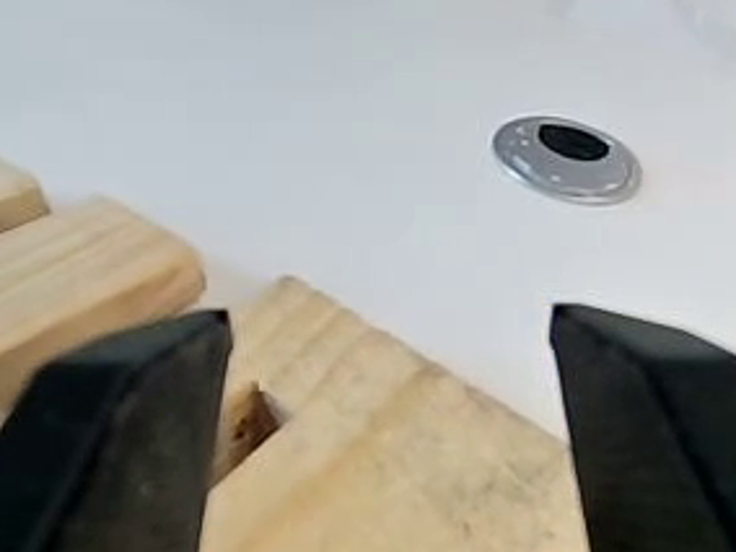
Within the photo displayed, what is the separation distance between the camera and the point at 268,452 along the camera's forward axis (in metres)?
0.158

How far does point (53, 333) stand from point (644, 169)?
0.234 m

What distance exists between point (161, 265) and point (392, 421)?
0.075 m

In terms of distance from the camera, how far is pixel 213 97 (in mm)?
311

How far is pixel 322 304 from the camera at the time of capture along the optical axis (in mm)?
194

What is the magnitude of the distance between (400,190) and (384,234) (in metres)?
0.028

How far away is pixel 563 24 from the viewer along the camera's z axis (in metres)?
0.420

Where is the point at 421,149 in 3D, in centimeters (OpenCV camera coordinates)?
(2.1, -4.9, 30.4)

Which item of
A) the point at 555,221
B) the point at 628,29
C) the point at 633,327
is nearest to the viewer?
the point at 633,327

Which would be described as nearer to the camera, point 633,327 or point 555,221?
point 633,327

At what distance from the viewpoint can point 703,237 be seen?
0.285 metres

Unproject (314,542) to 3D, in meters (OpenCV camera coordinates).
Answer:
(-0.010, 0.049, 0.143)

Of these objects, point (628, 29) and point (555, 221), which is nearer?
point (555, 221)

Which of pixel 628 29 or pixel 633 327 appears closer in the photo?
pixel 633 327

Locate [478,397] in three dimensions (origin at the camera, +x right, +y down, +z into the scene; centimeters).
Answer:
(2.5, 2.8, 17.7)

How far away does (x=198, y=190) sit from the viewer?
26.3 centimetres

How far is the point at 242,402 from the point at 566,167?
7.10 inches

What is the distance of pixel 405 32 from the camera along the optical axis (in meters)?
0.382

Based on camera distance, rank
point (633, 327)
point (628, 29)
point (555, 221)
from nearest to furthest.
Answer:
1. point (633, 327)
2. point (555, 221)
3. point (628, 29)

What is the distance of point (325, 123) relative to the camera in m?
0.308

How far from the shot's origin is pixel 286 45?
35.4 centimetres

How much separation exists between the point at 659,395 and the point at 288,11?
1.131 ft

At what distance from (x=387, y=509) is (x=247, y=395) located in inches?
1.61
